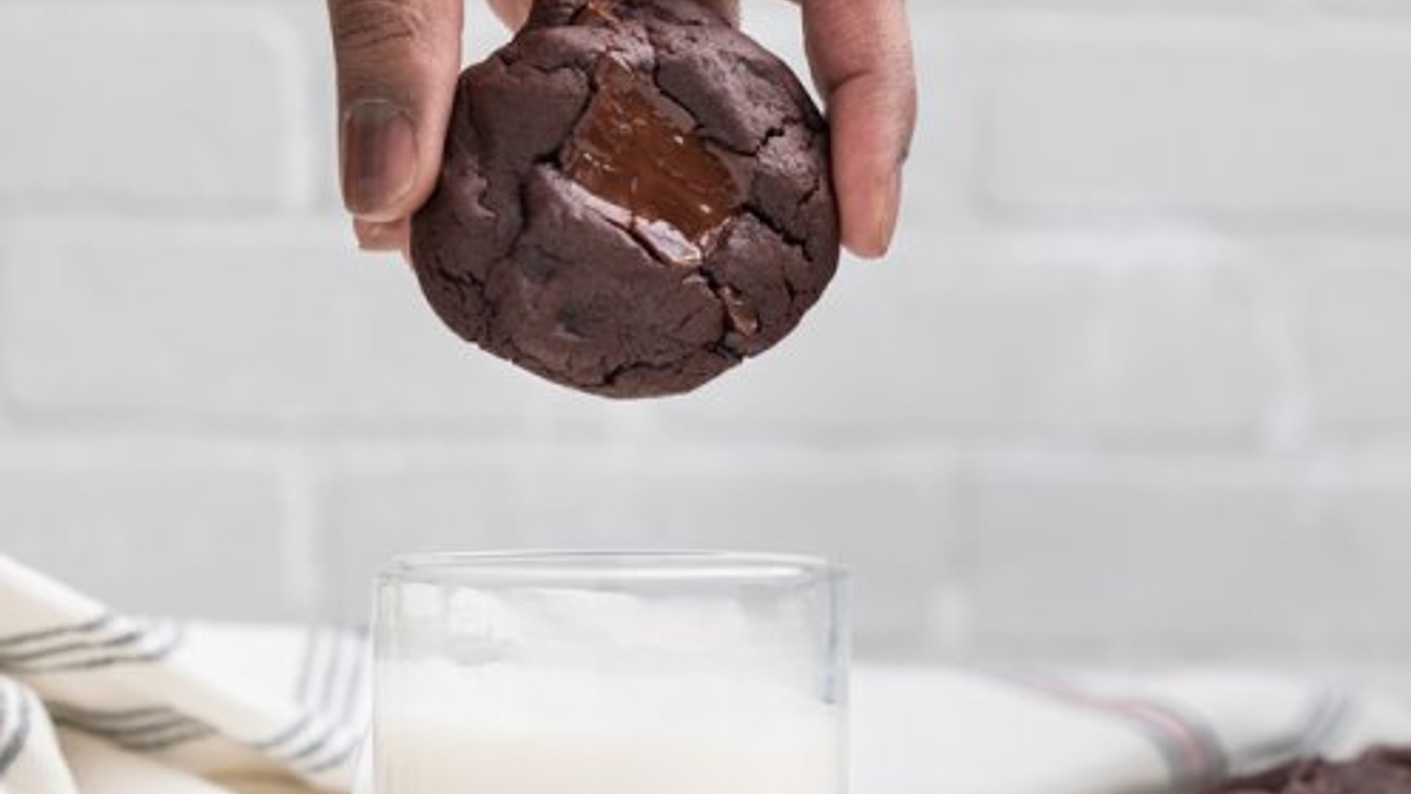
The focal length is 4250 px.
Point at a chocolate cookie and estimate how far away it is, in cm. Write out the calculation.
Location: (630, 200)
Edge pixels: (413, 251), (823, 149)
Size in pixels = sqrt((823 - 413)^2 + (251 - 149)^2) = 422 px
Real size ≈ 7.4 cm
Depth = focal length * real size / size in pixels = 4250 * 7.4 / 422 = 74.5 cm
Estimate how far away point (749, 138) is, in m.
0.748
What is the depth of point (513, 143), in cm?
73.9
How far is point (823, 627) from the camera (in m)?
0.703
